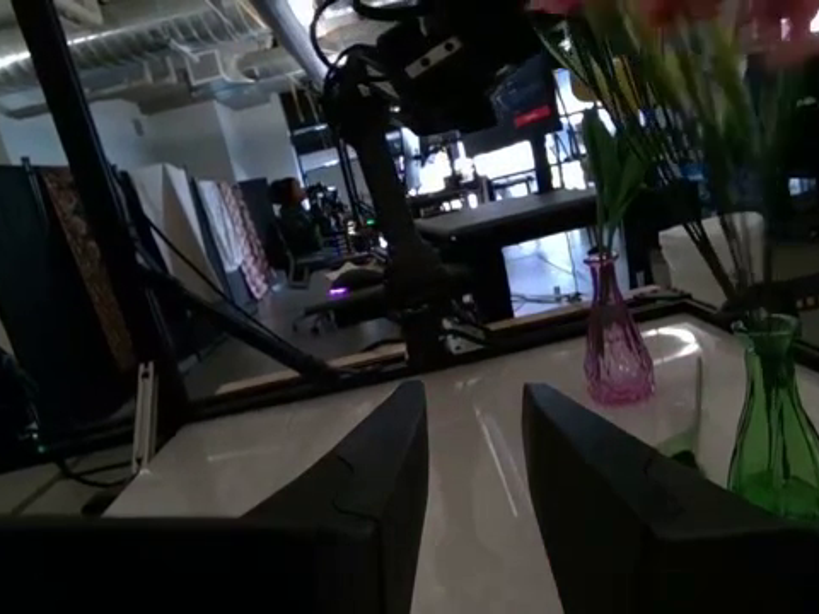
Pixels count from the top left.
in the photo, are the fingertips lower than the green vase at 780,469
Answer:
no
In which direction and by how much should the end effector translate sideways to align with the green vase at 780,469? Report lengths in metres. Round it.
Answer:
right 0.21 m
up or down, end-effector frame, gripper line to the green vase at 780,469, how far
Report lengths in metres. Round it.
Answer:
down 0.15 m
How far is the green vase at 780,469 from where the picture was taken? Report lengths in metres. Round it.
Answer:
0.34 m
